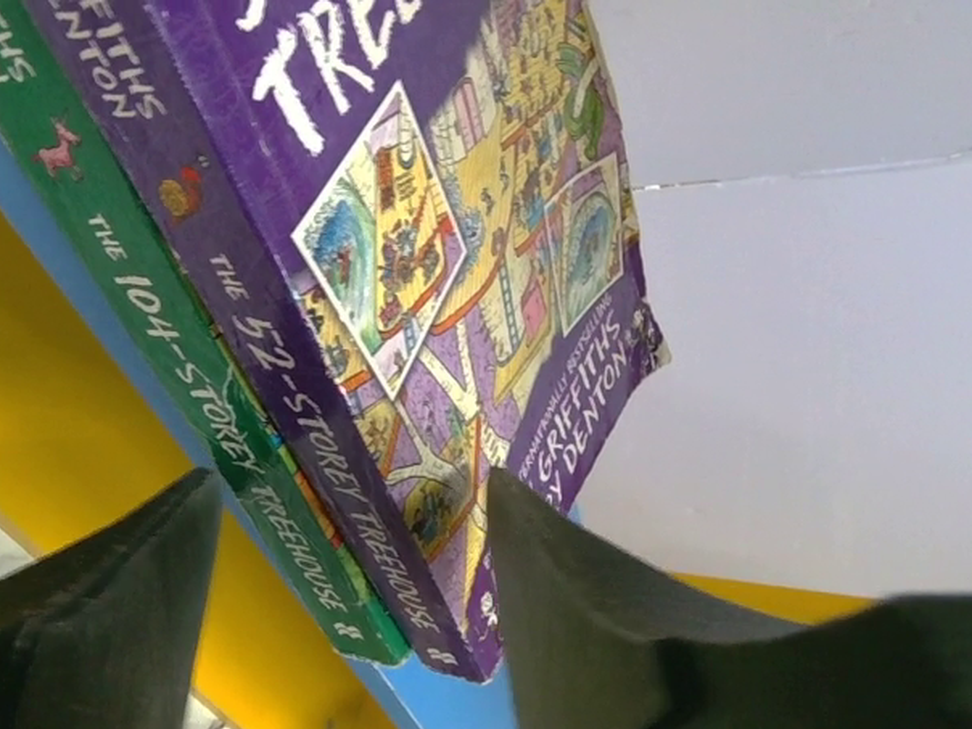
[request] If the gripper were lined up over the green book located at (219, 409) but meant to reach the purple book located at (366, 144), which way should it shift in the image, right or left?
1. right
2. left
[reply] 1
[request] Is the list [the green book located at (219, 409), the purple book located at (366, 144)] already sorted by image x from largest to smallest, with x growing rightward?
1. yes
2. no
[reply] 2
